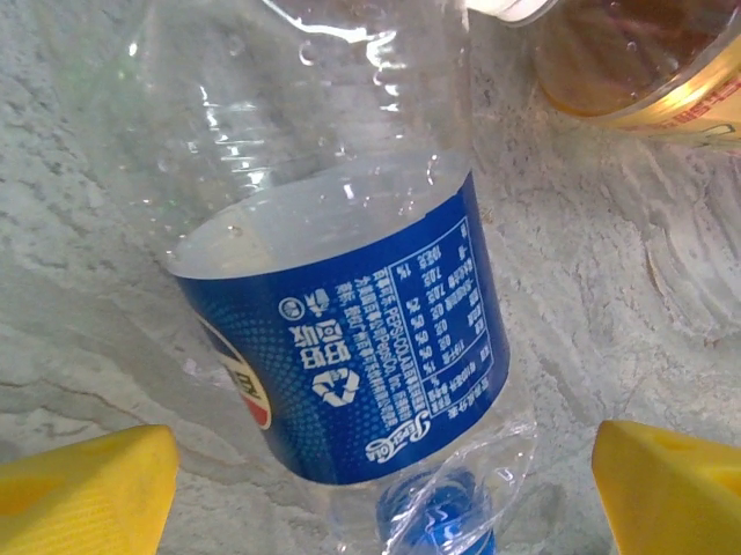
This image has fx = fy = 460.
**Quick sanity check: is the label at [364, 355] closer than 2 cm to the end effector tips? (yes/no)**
No.

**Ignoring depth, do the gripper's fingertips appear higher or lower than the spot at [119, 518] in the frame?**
Higher.

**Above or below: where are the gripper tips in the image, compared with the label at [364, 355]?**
Below.

